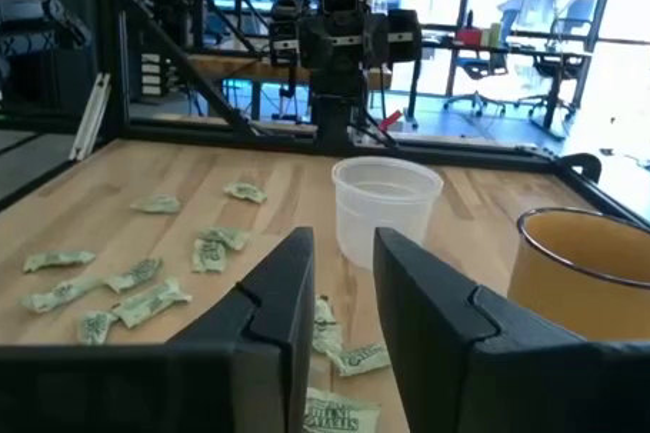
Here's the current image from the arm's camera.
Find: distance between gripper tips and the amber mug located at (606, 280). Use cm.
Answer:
24.3
